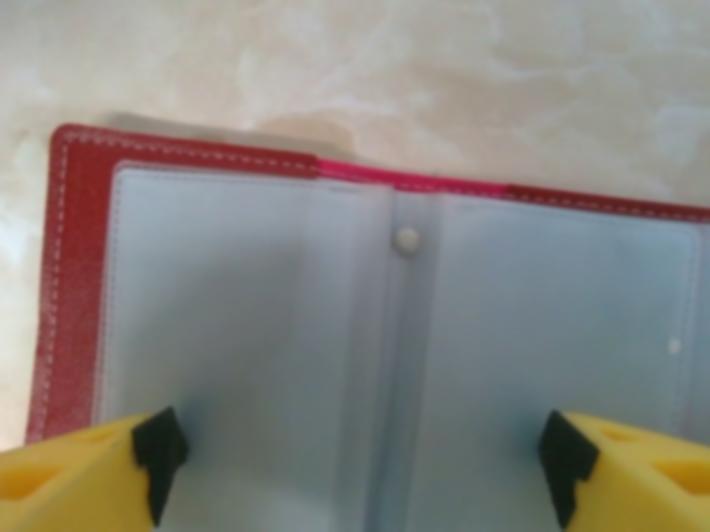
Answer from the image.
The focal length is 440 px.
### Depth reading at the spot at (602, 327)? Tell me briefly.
10.0 centimeters.

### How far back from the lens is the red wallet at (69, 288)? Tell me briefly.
Maybe 10.1 centimeters.

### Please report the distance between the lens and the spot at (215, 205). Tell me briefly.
The spot at (215, 205) sits about 9.8 centimeters away.

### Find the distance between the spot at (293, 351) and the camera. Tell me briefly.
9.8 centimeters from the camera.

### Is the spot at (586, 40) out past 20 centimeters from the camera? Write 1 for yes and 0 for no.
0

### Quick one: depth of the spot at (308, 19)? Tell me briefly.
Around 10.4 centimeters.

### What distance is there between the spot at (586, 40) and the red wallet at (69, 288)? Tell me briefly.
It comes to 13.4 centimeters.

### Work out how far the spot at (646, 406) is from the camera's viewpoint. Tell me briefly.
Somewhere near 9.9 centimeters.

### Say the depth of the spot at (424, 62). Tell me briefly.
10.3 centimeters.

